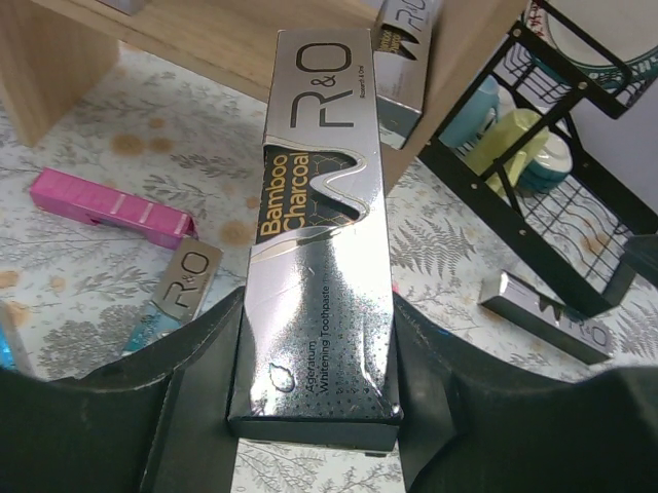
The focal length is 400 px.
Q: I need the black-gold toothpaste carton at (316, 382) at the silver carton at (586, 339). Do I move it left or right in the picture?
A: right
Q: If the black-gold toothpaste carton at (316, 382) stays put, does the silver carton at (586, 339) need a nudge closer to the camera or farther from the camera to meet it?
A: closer
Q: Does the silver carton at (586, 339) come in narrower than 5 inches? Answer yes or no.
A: yes
